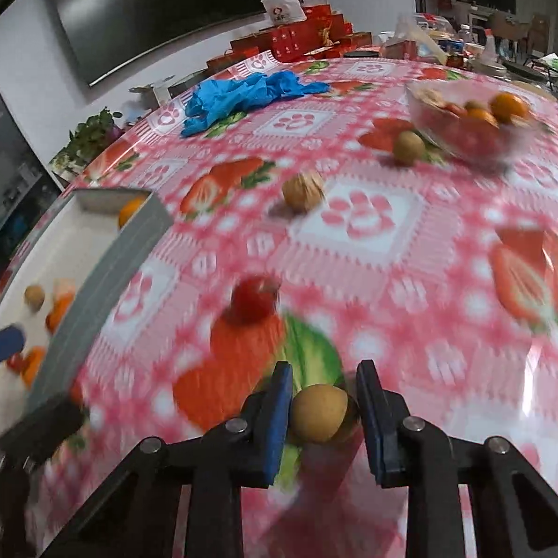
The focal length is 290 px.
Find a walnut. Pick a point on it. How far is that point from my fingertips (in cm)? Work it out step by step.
Where the fingertips would meet: pixel (324, 377), depth ≈ 12.9 cm
Walnut: pixel (304, 192), depth ≈ 17.4 cm
Forward = object depth - fingertip depth = 17.4 - 12.9 = 4.5 cm
Right of the fingertips ≈ -1.3 cm
Down from the fingertips ≈ -10.4 cm
Distance = √(forward² + right² + down²) = √(4.5² + (-1.3)² + (-10.4)²) = 11.4 cm
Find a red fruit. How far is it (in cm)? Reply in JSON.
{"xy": [255, 299], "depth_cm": 14.2}
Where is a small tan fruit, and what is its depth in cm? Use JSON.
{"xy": [318, 412], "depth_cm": 10.1}
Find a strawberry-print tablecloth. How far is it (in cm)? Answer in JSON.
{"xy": [423, 278], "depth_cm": 15.2}
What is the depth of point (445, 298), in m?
0.143
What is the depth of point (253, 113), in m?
0.316
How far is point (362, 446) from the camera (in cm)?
11.2
